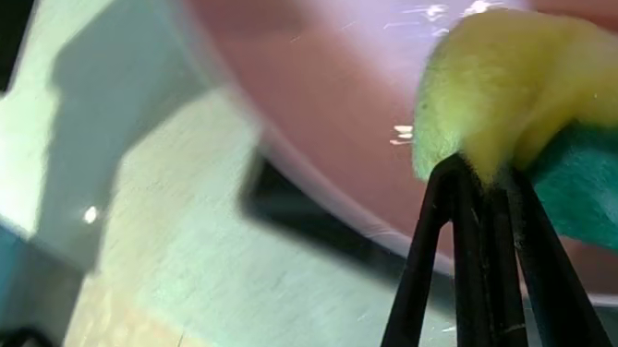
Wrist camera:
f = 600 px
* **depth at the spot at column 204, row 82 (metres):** 0.480
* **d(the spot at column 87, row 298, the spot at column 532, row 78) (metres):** 1.919
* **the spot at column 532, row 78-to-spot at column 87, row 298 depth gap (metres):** 1.754
